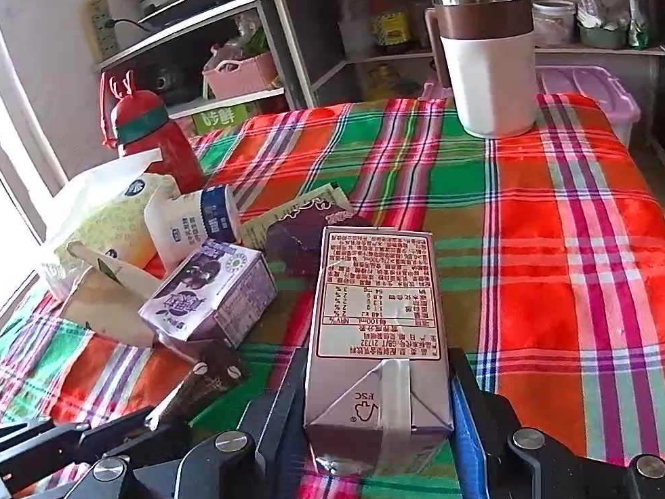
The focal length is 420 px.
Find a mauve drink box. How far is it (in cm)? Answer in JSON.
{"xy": [379, 412], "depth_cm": 9.5}
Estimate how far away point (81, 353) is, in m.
0.249
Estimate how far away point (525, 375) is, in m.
0.177
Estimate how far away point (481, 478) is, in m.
0.070
